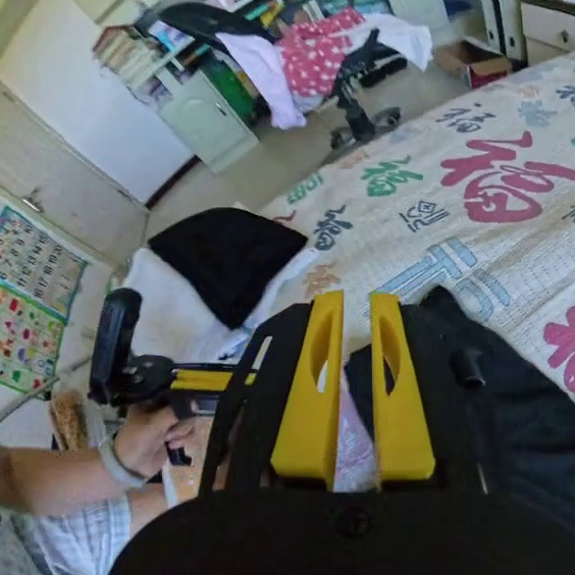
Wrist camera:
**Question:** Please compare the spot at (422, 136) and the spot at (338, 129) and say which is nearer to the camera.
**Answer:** the spot at (422, 136)

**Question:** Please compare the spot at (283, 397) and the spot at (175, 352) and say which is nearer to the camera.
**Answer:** the spot at (283, 397)

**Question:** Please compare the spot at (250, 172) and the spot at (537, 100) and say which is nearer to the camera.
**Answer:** the spot at (537, 100)

